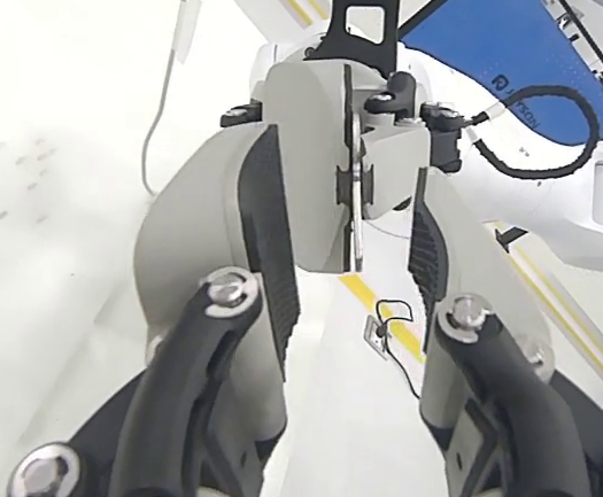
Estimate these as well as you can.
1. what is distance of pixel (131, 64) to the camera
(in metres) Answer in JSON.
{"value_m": 0.48}
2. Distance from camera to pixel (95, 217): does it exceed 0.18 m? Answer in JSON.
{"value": true}
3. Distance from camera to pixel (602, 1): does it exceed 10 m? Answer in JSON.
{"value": false}
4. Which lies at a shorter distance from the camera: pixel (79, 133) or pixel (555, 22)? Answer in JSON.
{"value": "pixel (79, 133)"}
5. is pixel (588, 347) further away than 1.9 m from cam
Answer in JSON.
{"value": true}
